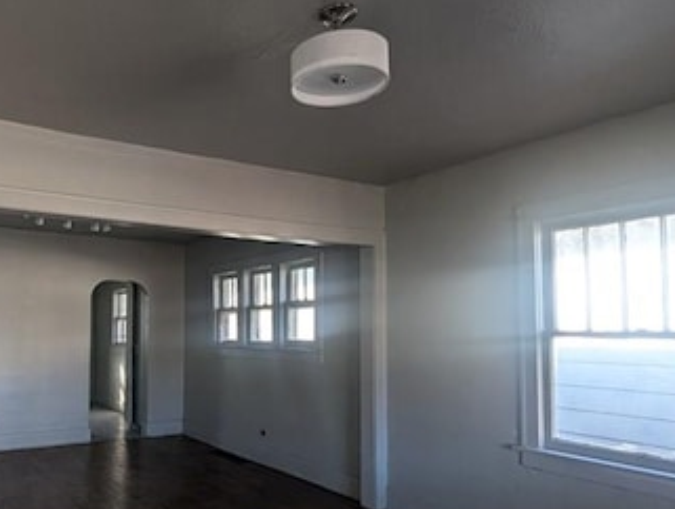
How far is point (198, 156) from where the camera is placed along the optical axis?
3957mm

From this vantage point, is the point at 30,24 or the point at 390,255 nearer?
the point at 30,24

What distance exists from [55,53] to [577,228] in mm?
3068

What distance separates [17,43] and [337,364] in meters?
3.93

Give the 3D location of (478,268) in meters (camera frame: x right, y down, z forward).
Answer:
(0.89, 0.11, 4.38)

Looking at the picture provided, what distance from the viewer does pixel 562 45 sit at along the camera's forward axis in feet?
9.14

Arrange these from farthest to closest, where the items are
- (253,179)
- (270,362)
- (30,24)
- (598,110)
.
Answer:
1. (270,362)
2. (253,179)
3. (598,110)
4. (30,24)

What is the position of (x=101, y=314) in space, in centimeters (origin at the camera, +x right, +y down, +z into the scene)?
(-437, 111, 1050)

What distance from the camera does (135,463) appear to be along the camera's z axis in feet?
19.0

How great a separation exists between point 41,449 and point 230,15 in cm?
564

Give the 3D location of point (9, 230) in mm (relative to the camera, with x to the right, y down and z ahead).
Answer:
(-3641, -281, 6145)

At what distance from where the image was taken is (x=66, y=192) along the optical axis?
3334mm

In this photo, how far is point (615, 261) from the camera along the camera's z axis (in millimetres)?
3803

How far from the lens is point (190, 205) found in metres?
3.88

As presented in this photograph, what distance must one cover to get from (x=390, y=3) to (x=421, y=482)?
349 cm

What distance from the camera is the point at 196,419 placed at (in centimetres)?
730

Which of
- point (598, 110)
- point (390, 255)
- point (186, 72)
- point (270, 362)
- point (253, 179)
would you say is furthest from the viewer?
point (270, 362)

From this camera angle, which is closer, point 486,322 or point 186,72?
point 186,72

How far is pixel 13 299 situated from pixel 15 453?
5.51 ft

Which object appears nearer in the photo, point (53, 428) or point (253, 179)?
point (253, 179)

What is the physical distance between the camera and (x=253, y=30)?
7.90ft

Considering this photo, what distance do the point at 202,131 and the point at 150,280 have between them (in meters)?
4.24

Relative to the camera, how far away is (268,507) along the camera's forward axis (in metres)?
4.71
